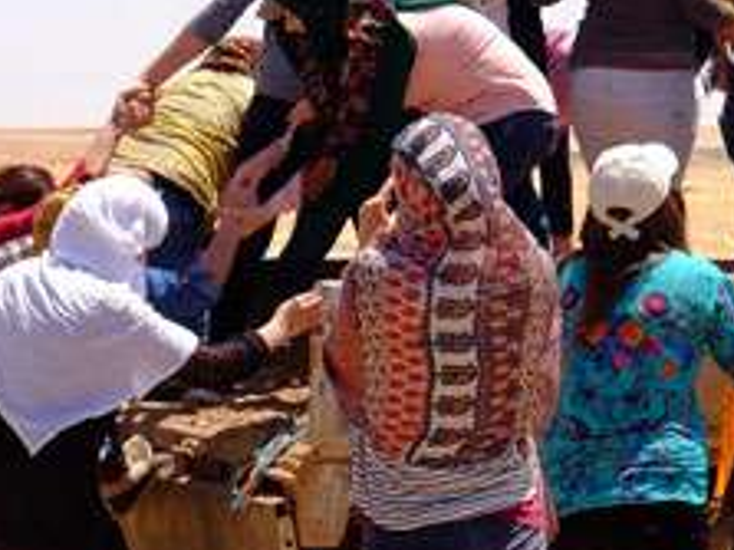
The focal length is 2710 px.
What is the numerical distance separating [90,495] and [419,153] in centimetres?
120

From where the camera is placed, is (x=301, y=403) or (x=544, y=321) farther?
(x=301, y=403)

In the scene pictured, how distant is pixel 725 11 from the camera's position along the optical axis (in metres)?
7.04

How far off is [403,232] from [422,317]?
0.16 metres

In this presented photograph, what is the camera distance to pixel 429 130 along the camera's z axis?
4.87m

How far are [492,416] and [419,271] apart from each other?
0.29m

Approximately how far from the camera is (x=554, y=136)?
667 cm

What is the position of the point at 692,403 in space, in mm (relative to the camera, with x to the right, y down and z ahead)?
(662, 261, 5488)

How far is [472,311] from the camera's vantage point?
4874 millimetres

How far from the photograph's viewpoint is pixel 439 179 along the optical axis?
190 inches

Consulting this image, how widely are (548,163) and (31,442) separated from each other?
2686mm

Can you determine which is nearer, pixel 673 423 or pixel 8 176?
pixel 673 423

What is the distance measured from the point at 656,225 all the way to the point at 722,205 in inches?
2033

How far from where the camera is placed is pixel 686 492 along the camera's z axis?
5.45 metres

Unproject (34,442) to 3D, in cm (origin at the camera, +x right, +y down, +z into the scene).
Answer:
(-66, 33, 545)

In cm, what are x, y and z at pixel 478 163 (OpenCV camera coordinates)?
(20, -20, 488)

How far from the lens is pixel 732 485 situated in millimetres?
5990

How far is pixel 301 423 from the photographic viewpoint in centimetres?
592

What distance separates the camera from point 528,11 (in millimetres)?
7353

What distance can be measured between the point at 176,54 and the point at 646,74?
1277 millimetres
